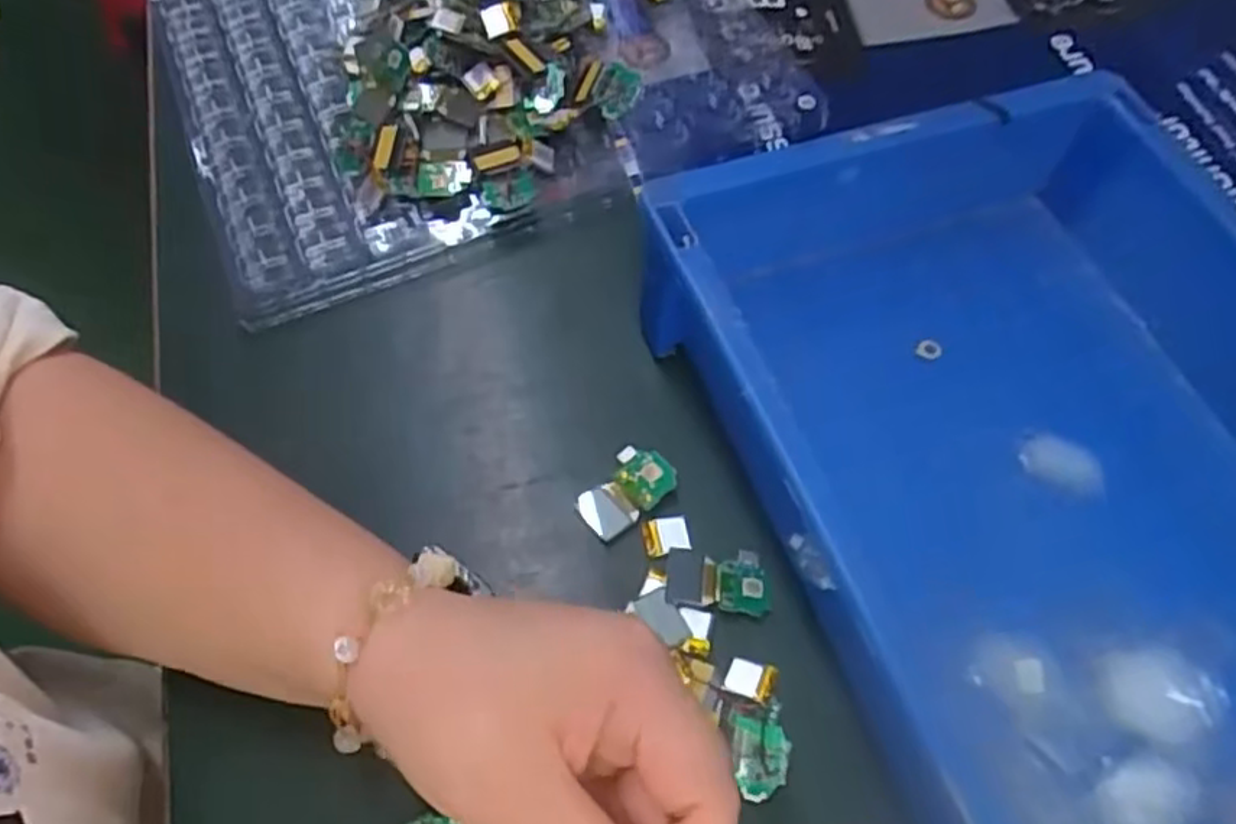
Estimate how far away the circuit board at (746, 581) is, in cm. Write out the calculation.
Edges: (743, 551), (743, 618)
Physical size: about 2.5 cm
Size in pixels = 618 - 551 = 67 px
Focal length: about 870 px
Distance from the camera = focal length * physical size / size in pixels = 870 * 2.5 / 67 = 32.5 cm
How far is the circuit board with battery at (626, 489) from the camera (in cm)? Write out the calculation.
Edges: (589, 529), (663, 457)
Physical size: about 4.0 cm
Size in pixels = sqrt((663 - 589)^2 + (529 - 457)^2) = 103 px
Distance from the camera = focal length * physical size / size in pixels = 870 * 4.0 / 103 = 33.8 cm
